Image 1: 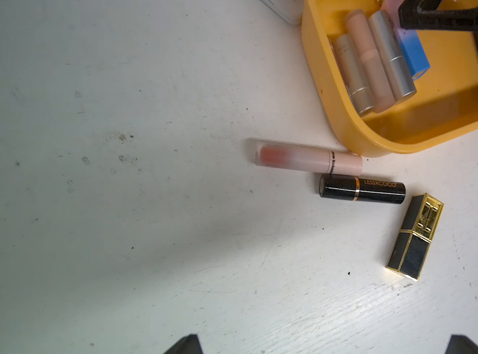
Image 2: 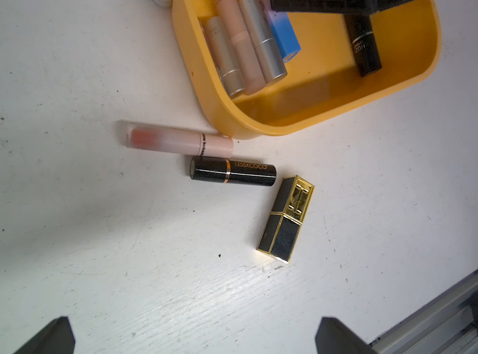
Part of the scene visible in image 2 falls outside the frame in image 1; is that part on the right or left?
right
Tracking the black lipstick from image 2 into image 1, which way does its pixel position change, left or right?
right
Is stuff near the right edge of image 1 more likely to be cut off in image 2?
no
